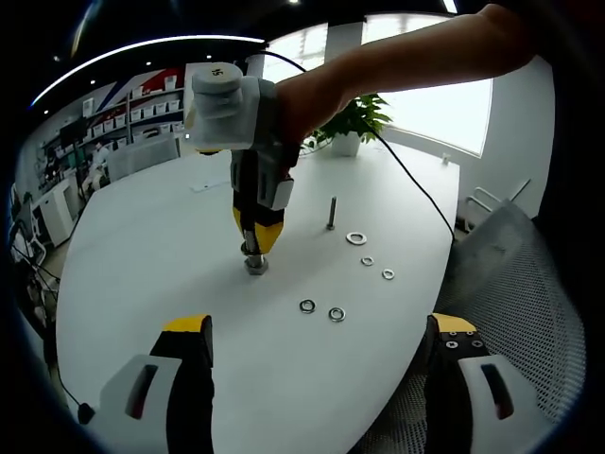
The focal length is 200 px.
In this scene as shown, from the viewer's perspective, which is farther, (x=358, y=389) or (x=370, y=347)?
(x=370, y=347)

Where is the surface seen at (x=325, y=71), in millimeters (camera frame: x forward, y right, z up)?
(139, 12, 146)

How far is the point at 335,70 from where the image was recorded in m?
0.138

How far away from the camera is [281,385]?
0.455 ft

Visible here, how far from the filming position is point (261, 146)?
0.154 m

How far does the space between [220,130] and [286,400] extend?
22.5 cm

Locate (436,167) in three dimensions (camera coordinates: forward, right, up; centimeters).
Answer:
(101.7, 75.8, 39.3)

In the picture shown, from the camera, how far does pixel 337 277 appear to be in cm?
26.2

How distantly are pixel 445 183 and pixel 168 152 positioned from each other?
53.62 inches

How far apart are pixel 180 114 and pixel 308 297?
483.0 cm

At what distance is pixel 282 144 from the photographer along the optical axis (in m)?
0.159

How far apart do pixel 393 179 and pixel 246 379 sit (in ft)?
2.409

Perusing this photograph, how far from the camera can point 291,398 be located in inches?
5.07

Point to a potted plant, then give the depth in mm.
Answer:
(354, 128), 795 mm

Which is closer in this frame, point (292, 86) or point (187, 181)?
point (292, 86)

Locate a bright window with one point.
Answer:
(443,104)

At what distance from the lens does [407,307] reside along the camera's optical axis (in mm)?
221

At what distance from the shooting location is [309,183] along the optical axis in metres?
0.549

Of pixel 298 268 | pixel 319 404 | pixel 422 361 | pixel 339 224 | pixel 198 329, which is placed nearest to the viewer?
pixel 198 329
